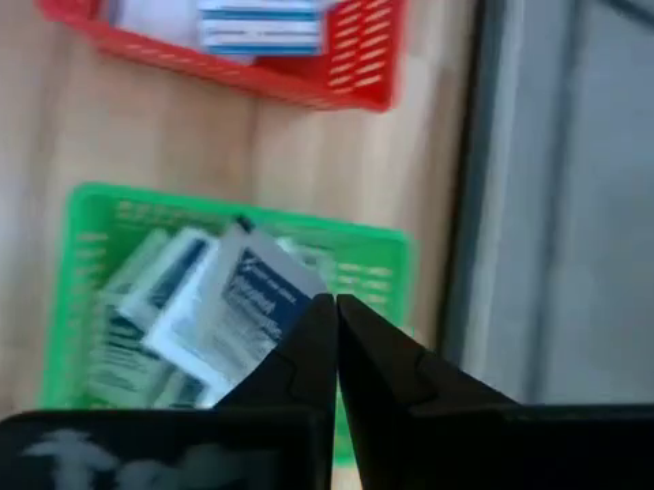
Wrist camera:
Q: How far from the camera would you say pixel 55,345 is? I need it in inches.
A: I'd say 6.2 inches.
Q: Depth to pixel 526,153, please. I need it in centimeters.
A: About 33.9 centimeters from the camera.
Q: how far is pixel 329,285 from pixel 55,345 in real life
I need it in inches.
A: Roughly 5.6 inches.
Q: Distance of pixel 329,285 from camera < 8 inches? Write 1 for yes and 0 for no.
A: 0
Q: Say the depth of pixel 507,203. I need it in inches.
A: Somewhere near 13.1 inches.
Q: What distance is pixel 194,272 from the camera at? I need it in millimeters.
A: Roughly 178 millimeters from the viewpoint.
